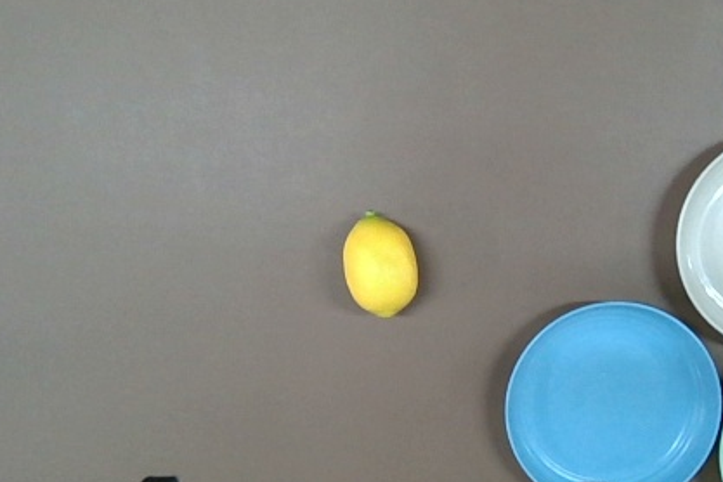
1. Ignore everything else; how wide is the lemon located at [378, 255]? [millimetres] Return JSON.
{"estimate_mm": 62}
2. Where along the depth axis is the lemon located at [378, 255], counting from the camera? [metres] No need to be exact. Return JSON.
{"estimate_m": 0.56}
